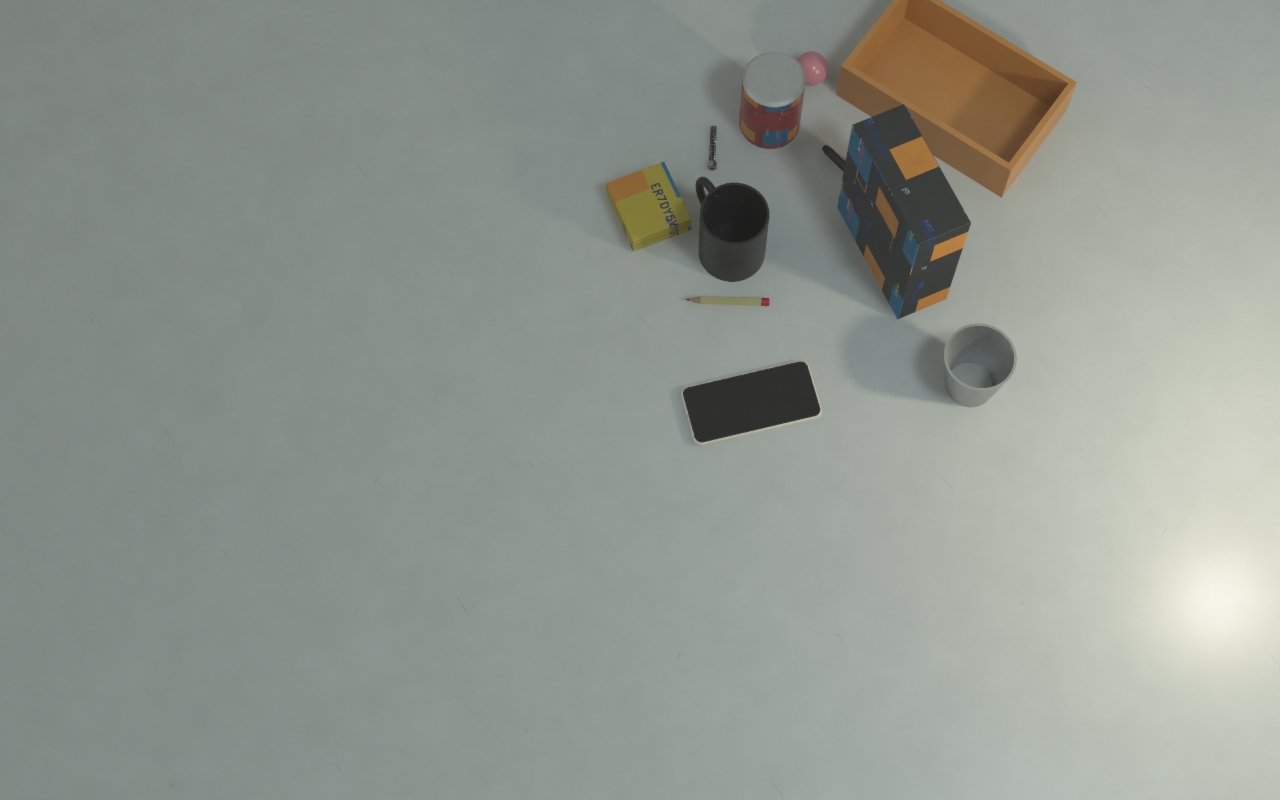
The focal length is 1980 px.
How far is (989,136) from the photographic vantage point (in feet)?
7.86

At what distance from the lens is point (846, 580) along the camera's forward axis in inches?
86.55

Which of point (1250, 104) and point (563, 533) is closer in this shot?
point (563, 533)

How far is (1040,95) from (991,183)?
140mm

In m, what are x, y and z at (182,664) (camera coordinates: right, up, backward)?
(-0.502, -0.290, -2.172)

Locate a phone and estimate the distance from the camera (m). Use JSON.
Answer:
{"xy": [751, 403], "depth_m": 2.267}

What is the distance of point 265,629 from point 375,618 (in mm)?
122

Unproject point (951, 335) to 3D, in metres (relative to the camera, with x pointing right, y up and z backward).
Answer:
(0.349, 0.072, -2.214)

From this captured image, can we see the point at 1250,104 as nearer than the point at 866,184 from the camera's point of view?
No

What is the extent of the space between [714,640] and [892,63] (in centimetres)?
76.1

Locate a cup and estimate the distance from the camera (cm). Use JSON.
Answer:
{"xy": [977, 363], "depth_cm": 228.5}

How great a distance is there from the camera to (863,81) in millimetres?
2353

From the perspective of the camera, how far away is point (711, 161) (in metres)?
2.38

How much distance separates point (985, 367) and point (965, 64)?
404 millimetres

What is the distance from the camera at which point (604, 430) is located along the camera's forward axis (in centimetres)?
226.6

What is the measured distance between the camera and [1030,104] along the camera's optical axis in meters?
2.41

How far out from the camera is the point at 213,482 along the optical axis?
2248 mm

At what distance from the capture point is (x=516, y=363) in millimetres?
2297
